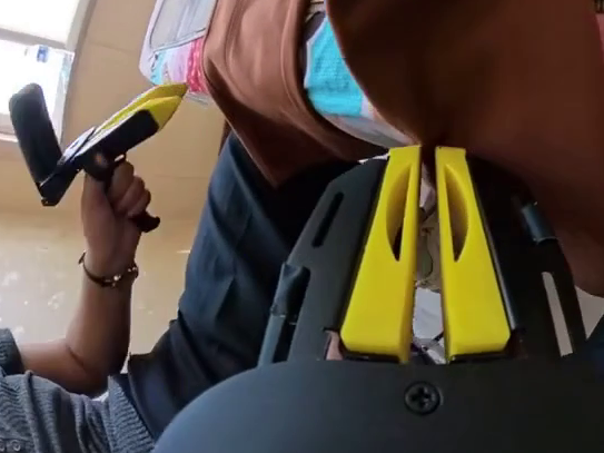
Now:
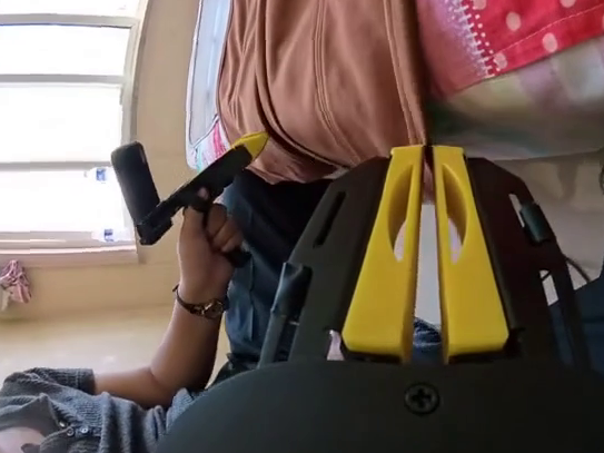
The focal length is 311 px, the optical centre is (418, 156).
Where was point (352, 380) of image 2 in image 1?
on the gripper
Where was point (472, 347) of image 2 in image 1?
on the gripper
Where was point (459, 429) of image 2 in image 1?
on the gripper
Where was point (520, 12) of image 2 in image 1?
out of view
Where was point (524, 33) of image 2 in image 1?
out of view
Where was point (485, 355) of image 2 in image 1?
on the gripper
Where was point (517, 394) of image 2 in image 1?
on the gripper
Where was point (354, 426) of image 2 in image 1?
on the gripper
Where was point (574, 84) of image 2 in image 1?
out of view
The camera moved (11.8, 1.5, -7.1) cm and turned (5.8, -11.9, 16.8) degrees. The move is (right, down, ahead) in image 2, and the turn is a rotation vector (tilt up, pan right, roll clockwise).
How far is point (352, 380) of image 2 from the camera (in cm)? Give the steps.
Match in image 1: it moves with the camera, so can't triangulate
Depth by eye ≈ 4.6 cm
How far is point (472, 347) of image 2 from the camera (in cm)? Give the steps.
Match in image 1: it moves with the camera, so can't triangulate
Depth by eye ≈ 5.8 cm
